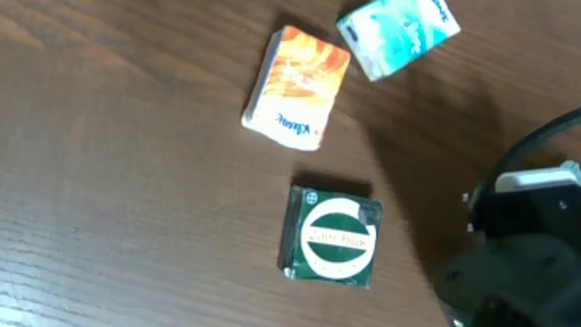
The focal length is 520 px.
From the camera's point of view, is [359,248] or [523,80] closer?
[359,248]

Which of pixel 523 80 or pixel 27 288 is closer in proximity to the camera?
pixel 27 288

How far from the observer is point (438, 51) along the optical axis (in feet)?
1.387

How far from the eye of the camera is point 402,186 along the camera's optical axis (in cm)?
41.3

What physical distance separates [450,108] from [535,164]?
0.302 feet

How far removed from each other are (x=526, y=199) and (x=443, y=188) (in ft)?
0.399

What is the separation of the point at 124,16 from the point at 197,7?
5.2 cm

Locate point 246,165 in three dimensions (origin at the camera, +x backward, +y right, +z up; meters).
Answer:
(-0.370, -0.032, -0.001)

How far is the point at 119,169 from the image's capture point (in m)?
0.339

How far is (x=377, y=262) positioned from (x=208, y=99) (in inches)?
7.01

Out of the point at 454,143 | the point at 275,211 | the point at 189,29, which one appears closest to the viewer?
the point at 189,29

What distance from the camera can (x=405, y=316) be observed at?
0.417m

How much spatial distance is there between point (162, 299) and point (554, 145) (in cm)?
34.5

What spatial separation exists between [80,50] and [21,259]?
5.64 inches

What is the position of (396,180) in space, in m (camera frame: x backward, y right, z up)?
(-0.411, 0.079, -0.012)

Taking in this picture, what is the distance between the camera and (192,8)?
0.353 metres

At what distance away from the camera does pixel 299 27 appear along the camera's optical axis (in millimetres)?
381

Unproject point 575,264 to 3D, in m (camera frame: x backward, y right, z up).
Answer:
(-0.226, 0.114, -0.040)

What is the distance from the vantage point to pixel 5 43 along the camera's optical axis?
0.311 m

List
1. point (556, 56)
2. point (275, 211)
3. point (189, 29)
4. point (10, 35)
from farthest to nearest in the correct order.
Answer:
point (556, 56)
point (275, 211)
point (189, 29)
point (10, 35)

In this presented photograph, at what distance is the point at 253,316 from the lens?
0.374m

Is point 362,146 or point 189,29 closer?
point 189,29

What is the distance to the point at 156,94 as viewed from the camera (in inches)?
13.62
